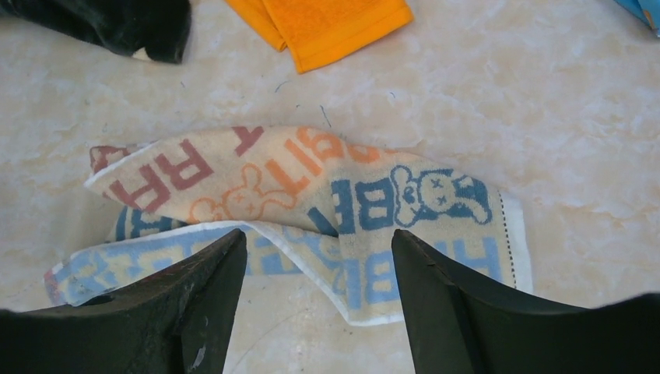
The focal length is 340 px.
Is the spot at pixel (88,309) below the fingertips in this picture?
Yes.
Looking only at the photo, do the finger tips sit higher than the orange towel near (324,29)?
No.
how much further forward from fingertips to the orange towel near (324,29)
24.5cm.
